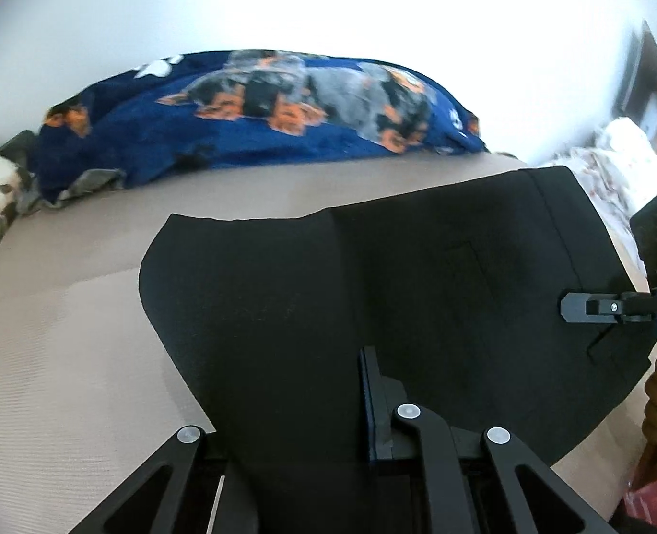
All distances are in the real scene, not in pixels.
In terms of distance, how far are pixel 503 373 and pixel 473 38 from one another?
735mm

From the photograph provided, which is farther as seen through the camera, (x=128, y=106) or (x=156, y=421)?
(x=128, y=106)

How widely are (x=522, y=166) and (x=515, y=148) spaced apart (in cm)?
21.4

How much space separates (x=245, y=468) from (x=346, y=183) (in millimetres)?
378

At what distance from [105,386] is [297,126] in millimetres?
386

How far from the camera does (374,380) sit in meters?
0.095

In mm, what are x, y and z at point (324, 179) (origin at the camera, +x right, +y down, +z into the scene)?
(-5, -120, 397)

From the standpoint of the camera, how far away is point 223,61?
39.1 cm

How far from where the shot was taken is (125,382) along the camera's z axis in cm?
16.9

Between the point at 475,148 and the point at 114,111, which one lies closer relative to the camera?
the point at 114,111

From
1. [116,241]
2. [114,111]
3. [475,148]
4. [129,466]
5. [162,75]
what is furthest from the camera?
[475,148]

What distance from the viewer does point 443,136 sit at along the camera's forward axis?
488 millimetres

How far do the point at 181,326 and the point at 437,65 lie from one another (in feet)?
2.305

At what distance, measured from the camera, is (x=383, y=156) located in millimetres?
478

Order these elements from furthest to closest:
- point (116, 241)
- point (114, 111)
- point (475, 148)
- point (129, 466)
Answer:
point (475, 148)
point (114, 111)
point (116, 241)
point (129, 466)

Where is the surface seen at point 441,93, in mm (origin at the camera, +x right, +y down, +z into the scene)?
(226, -357, 502)

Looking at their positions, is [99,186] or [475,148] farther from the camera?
[475,148]

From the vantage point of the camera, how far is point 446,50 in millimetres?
500

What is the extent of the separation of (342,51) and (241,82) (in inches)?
9.42

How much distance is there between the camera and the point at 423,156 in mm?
516

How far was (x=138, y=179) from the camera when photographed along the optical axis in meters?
0.342

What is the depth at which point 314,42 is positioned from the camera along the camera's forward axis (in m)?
0.438

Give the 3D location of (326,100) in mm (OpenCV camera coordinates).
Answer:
(-5, -242, 386)
